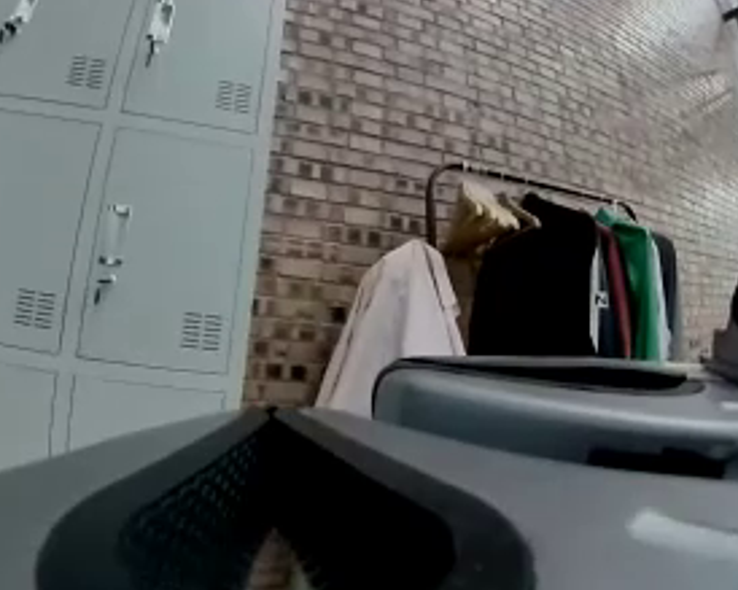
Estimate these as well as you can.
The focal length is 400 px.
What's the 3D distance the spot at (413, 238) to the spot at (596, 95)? 4.5 feet
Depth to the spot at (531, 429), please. 0.3 feet
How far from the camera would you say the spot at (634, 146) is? 6.5 feet
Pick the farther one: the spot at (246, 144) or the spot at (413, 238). the spot at (413, 238)
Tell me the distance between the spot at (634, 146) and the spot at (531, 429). 8.1 feet
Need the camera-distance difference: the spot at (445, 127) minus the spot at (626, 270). 0.6 feet
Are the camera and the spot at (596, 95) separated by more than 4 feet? yep
